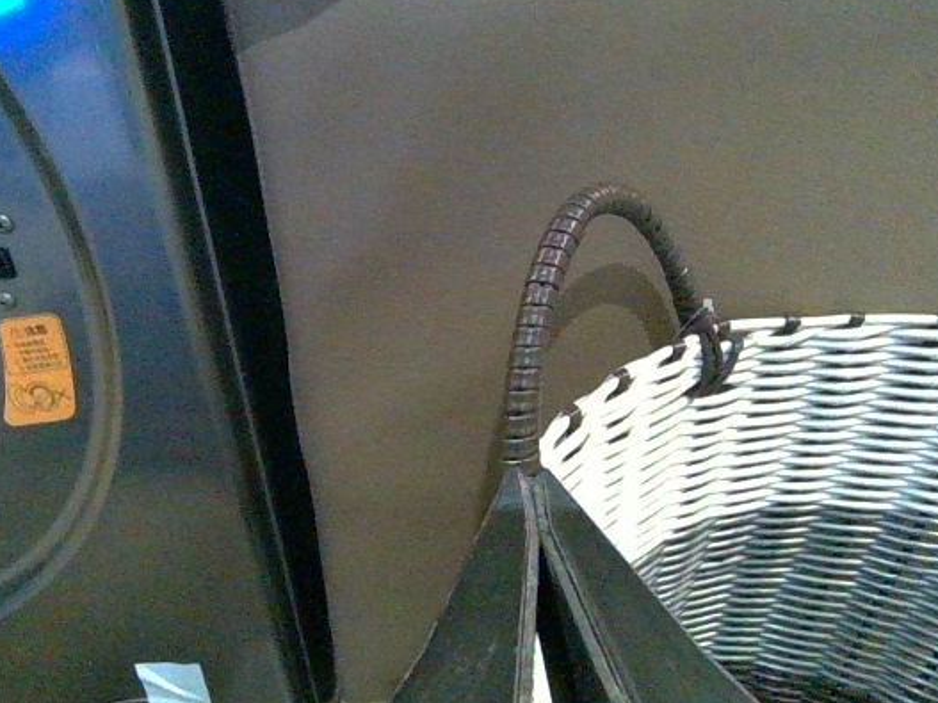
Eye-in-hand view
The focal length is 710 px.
**How distant is the machine at (45, 428) from the gripper fingertips?
A) 17.3 cm
B) 31.1 cm**
B

**Figure out whether the grey-and-white woven basket at (808, 481) lies left or right of the hand.
A) left
B) right**
B

**Estimate how much forward motion is left before the fingertips draw level with the grey-and-white woven basket at (808, 481).
A) 19.1 cm
B) 38.0 cm**
A

